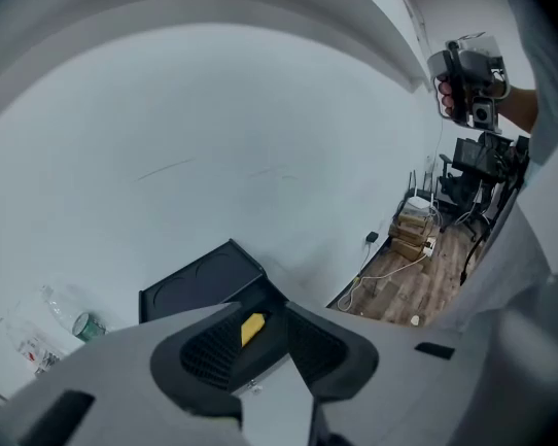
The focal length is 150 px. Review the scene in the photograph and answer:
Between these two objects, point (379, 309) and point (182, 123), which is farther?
point (379, 309)

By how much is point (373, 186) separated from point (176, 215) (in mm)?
811

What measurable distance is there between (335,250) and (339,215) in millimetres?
163

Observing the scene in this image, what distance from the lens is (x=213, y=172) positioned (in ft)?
0.87

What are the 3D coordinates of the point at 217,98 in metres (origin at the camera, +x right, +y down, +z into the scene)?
(-0.104, -0.226, 0.222)

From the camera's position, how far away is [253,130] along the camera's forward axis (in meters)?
0.29

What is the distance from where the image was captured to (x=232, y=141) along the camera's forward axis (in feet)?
0.88

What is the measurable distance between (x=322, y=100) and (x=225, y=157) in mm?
325

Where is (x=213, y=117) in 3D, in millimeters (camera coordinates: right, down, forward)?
(-112, -189, 232)

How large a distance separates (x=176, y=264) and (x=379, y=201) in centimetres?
96.2

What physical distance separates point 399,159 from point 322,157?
82.6cm

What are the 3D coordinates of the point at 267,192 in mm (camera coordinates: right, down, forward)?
(-27, -73, 360)

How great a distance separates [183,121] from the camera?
202 millimetres

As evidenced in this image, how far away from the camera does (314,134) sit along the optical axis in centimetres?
38.8

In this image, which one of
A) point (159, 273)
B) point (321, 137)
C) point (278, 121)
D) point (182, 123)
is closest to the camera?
point (182, 123)

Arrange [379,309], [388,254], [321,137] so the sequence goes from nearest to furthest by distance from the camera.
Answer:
[321,137], [379,309], [388,254]

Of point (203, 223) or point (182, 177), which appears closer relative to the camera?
point (182, 177)

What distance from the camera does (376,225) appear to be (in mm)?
881

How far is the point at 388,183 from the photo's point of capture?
0.83 meters

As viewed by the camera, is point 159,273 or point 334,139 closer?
point 159,273

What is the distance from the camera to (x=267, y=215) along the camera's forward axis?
1.258ft

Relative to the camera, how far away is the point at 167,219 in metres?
0.23

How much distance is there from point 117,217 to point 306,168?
431mm
